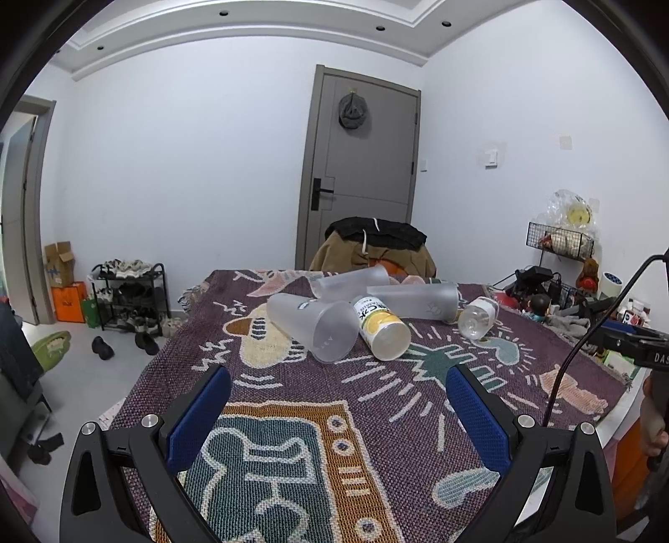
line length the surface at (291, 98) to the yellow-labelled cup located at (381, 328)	181.8 cm
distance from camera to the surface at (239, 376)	28.9 cm
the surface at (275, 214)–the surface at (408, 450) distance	171.8 cm
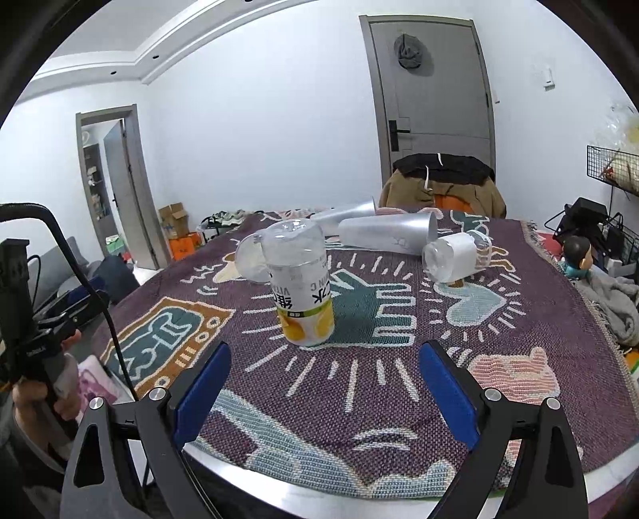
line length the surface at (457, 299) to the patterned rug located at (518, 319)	9.4 cm
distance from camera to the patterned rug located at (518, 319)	23.4 cm
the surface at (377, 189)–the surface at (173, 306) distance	166.3 cm
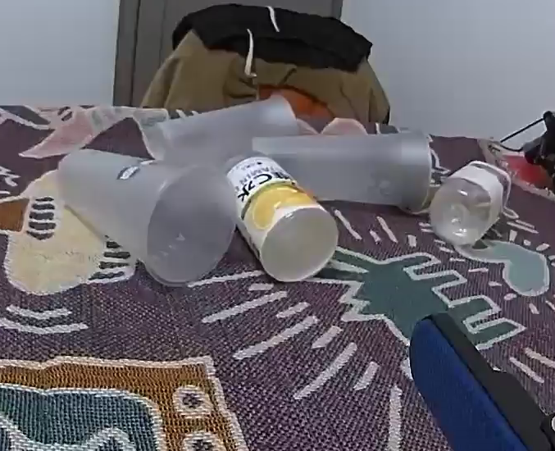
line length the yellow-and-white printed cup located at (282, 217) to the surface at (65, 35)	156.4 cm
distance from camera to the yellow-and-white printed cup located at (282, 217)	35.1 cm
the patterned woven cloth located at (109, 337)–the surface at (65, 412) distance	6.5 cm
